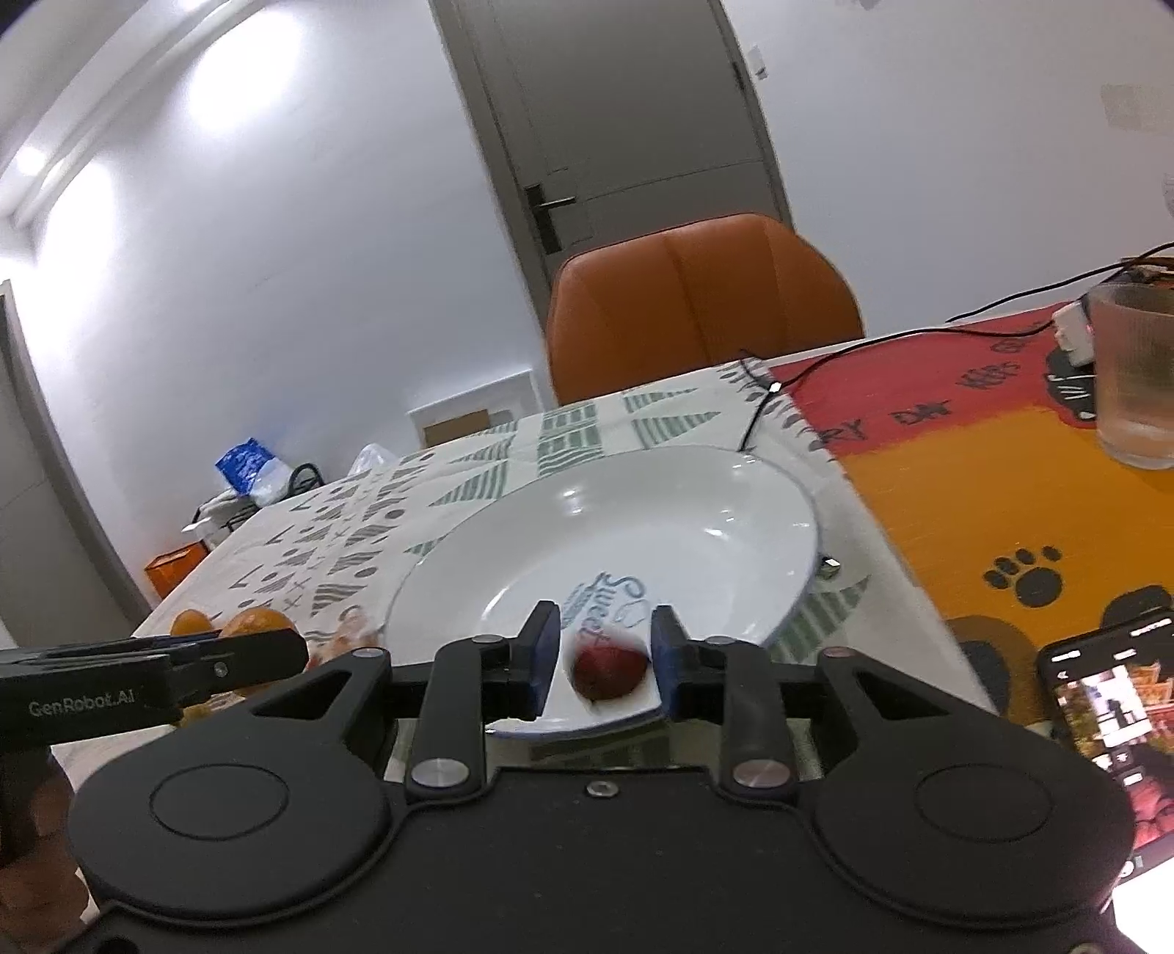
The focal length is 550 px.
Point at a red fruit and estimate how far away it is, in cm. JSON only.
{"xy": [609, 667], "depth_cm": 12.1}
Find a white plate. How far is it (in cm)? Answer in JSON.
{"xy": [706, 531], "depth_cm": 28.2}
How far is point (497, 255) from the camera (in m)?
1.631
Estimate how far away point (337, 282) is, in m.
1.649
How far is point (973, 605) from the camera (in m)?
0.196
